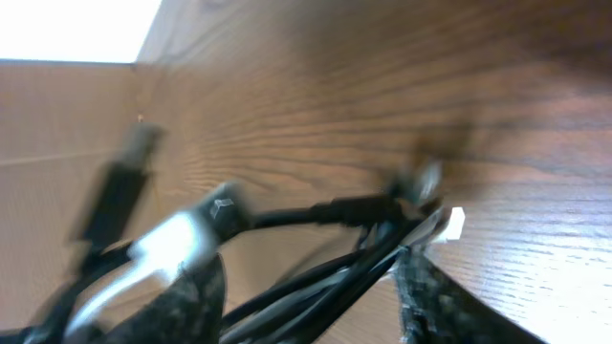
I'd like the distance from the camera to point (346, 18). Say it as you would aloud.
twenty-two centimetres
Report the depth value at point (566, 95). Say it as you would aloud.
thirteen centimetres
How far off is point (274, 241) from whoever took this picture? Say it as you would aloud.
thirty-six centimetres
For this image, determine the depth of point (499, 176). Say it as you would aloud.
sixteen centimetres
